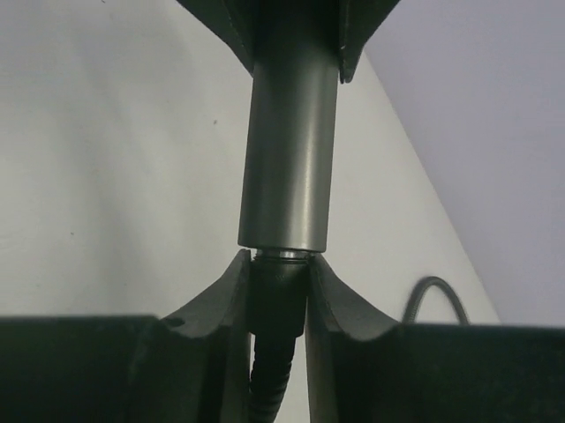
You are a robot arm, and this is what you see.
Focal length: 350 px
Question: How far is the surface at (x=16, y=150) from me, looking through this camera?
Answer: approximately 22.2 centimetres

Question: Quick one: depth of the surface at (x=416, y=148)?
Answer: approximately 65.3 centimetres

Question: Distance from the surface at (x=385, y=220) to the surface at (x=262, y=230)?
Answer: approximately 42.3 centimetres

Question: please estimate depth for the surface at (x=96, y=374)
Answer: approximately 3.1 centimetres

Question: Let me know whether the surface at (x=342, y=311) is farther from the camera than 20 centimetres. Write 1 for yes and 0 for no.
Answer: 0

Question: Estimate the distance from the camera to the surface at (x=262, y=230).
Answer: approximately 12.1 centimetres

